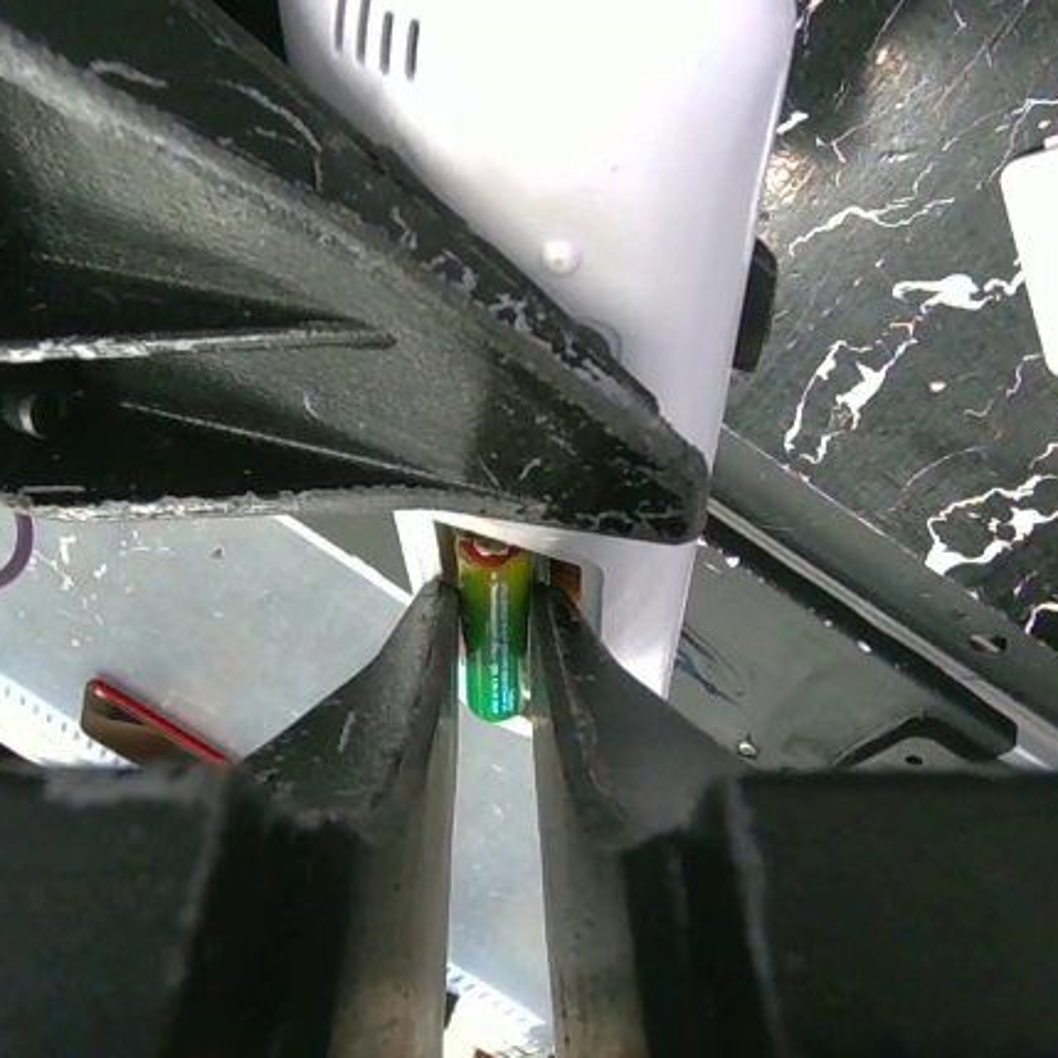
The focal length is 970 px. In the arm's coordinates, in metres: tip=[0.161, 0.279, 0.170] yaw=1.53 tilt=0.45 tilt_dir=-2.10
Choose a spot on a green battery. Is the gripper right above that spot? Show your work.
Green battery: pixel (492, 568)
Spot straight below the gripper: (498, 604)
Offset right in the image ≈ 0.003 m
Offset up in the image ≈ 0.017 m
Image right, in the arm's axes = (cos(yaw), sin(yaw)) = (cos(1.53), sin(1.53)) = (0.041, 0.999)
Image up, in the arm's axes = (-sin(yaw), cos(yaw)) = (-0.999, 0.041)
Move = offset right × image right + offset up × image up = 0.003 × (0.041, 0.999) + 0.017 × (-0.999, 0.041) = (-0.017, 0.004) m
New position = tip + move = (0.161, 0.279) + (-0.017, 0.004) = (0.144, 0.283) m
Length of the move = √((-0.017)² + 0.004²) = 0.017 m
Lined up (within 0.02 m)? 0.017 < 0.02, so yes
